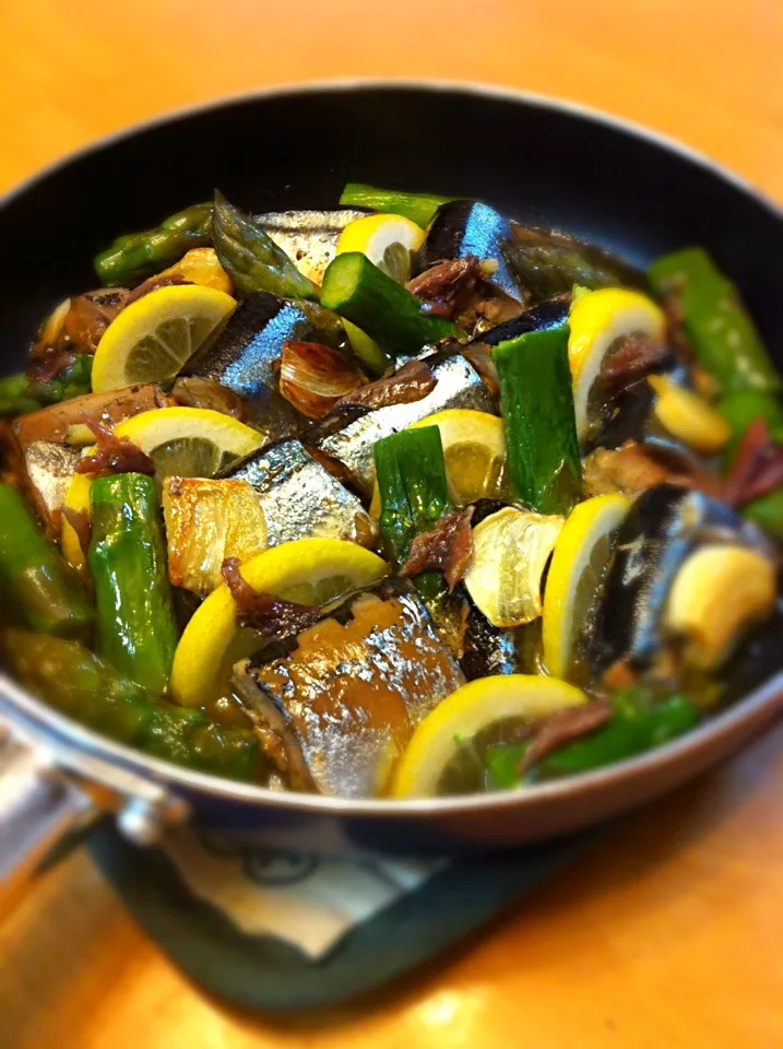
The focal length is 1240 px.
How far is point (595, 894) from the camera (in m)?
0.276
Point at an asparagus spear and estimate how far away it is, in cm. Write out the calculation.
Pixel: (132, 580)
Endpoints: (119, 475), (145, 687)
Size in the image = √((145 − 119)² + (687 − 475)²) = 214 px
Physical size ≈ 5.2 cm
Distance from the camera = focal length × physical size ÷ size in the image = 1240 × 5.2 ÷ 214 = 30.1 cm
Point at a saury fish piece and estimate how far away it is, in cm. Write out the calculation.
Pixel: (350, 692)
Endpoints: (277, 762), (426, 613)
Size in the image = √((426 − 277)² + (762 − 613)²) = 211 px
Physical size ≈ 4.7 cm
Distance from the camera = focal length × physical size ÷ size in the image = 1240 × 4.7 ÷ 211 = 27.6 cm
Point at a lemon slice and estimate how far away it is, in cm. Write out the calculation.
Pixel: (275, 578)
Endpoints: (170, 683), (354, 543)
Size in the image = √((354 − 170)² + (683 − 543)²) = 231 px
Physical size ≈ 5.4 cm
Distance from the camera = focal length × physical size ÷ size in the image = 1240 × 5.4 ÷ 231 = 29.0 cm
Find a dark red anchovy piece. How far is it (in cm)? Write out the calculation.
Pixel: (265, 606)
Endpoints: (221, 570), (303, 629)
Size in the image = √((303 − 221)² + (629 − 570)²) = 101 px
Physical size ≈ 2.4 cm
Distance from the camera = focal length × physical size ÷ size in the image = 1240 × 2.4 ÷ 101 = 29.5 cm
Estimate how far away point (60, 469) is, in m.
0.323
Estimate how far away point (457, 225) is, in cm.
33.3
